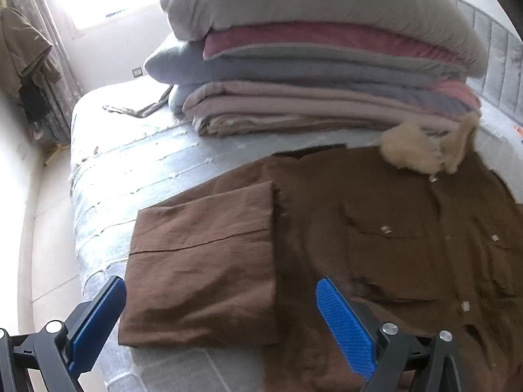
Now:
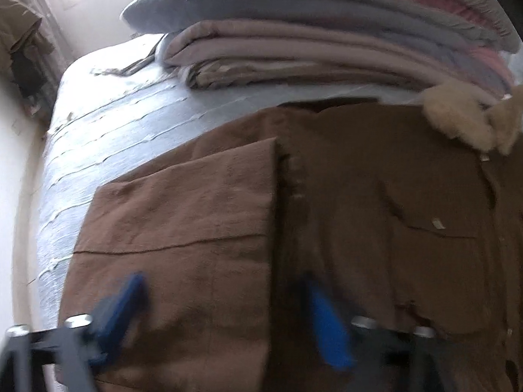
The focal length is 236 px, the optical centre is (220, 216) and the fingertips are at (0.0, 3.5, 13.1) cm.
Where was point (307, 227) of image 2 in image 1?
[291, 232]
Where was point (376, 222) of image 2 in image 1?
[337, 230]
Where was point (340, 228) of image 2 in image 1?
[312, 233]
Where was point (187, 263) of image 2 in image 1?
[227, 247]
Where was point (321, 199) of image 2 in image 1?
[299, 216]
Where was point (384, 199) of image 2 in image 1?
[343, 215]
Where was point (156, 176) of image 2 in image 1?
[194, 203]
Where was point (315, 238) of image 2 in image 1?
[296, 239]
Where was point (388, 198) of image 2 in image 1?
[346, 214]
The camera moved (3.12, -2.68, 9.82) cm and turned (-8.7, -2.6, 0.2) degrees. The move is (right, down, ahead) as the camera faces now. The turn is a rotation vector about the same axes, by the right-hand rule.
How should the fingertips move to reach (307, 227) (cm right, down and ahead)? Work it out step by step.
In image 1: (291, 232)
Lens distortion: small
With the camera's turn undone = (291, 232) rotated by (8.7, 2.6, -0.2) degrees = (303, 196)
Parallax in y = 196 - 227 = -31 px
Pixels from centre = 196 - 216 = -20 px
Depth = (focal length * move down - pixels from centre * move ahead) / parallax = (236 * (-2.68) - (-20) * 9.82) / (-31) = (-632.48 - (-196.4)) / (-31) = -436.08 / (-31) = 14.1 cm
Right of the camera ~ 5.4 cm
Down from the camera ~ 0.7 cm
Offset = (right, down, depth) - fingertips = (5.4, 0.7, 14.1) - (0.0, 3.5, 13.1) = (5.4, -2.8, 1.0) cm
Is that point where the fingertips would close? no
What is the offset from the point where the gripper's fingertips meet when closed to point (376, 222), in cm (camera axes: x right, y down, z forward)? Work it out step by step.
In image 1: (337, 230)
Lens distortion: large, but it has little effect on this depth
With the camera's turn undone = (337, 230) rotated by (8.7, 2.6, -0.2) degrees = (351, 194)
Parallax in y = 194 - 222 = -28 px
Pixels from centre = 194 - 216 = -22 px
Depth = (focal length * move down - pixels from centre * move ahead) / parallax = (236 * (-2.68) - (-22) * 9.82) / (-28) = (-632.48 - (-216.04)) / (-28) = -416.44 / (-28) = 14.9 cm
Right of the camera ~ 11.6 cm
Down from the camera ~ 0.4 cm
Offset = (right, down, depth) - fingertips = (11.6, 0.4, 14.9) - (0.0, 3.5, 13.1) = (11.6, -3.1, 1.8) cm
Is that point where the fingertips would close? no
